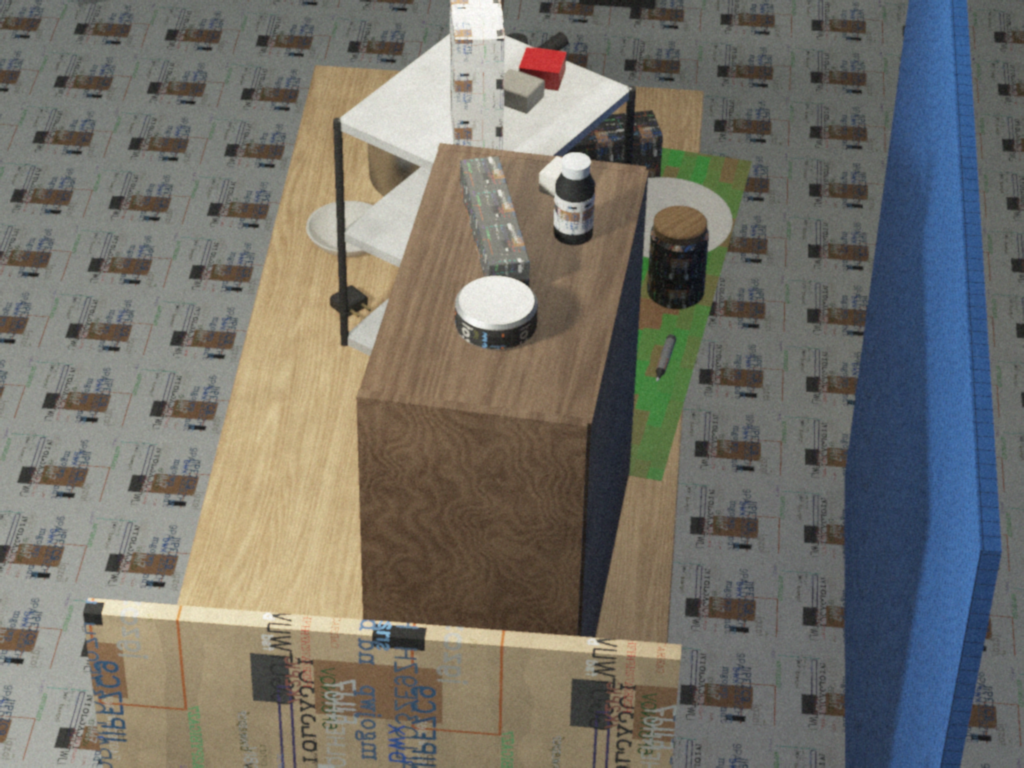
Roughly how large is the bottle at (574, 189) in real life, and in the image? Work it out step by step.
Actual size ≈ 10.3 cm
Opposite edges: (574, 153), (574, 245)
Apparent size = 245 − 153 = 92 px
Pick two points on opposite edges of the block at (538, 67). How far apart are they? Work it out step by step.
Actual size ≈ 5.5 cm
Opposite edges: (519, 65), (564, 72)
Apparent size = √((564 − 519)² + (72 − 65)²) = 46 px
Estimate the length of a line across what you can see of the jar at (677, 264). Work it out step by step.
Actual size ≈ 13.6 cm
Opposite edges: (674, 309), (681, 206)
Apparent size = √((681 − 674)² + (309 − 206)²) = 103 px
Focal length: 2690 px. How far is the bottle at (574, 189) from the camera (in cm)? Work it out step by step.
Distance = focal length × actual size / apparent size = 2690 × 10.3 / 92 = 301.2 cm
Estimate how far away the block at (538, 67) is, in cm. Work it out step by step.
Distance = focal length × actual size / apparent size = 2690 × 5.5 / 46 = 321.6 cm
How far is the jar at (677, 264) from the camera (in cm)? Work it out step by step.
Distance = focal length × actual size / apparent size = 2690 × 13.6 / 103 = 355.2 cm
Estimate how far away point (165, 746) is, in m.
2.78
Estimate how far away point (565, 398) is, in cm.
271.3
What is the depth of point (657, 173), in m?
3.73
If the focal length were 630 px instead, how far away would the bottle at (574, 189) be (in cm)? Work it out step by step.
Distance = focal length × actual size / apparent size = 630 × 10.3 / 92 = 70.5 cm
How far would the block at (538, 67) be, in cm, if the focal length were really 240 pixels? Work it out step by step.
Distance = focal length × actual size / apparent size = 240 × 5.5 / 46 = 28.7 cm
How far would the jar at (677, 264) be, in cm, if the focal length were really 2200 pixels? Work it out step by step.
Distance = focal length × actual size / apparent size = 2200 × 13.6 / 103 = 290.5 cm
